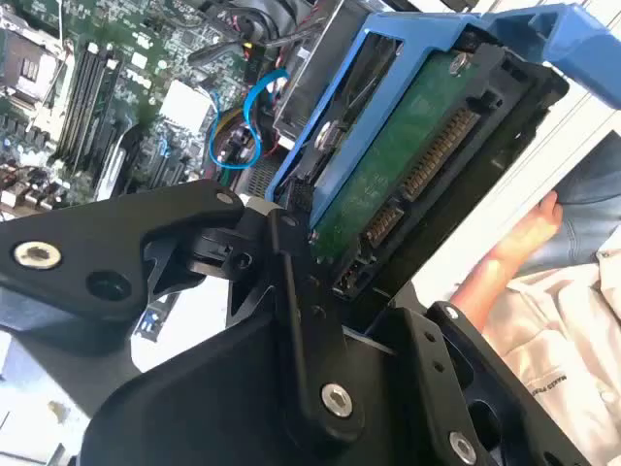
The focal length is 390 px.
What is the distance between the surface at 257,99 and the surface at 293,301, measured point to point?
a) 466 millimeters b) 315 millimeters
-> b
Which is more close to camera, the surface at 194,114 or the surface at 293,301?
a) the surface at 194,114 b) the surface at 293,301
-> b
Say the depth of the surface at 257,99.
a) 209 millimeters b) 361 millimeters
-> b
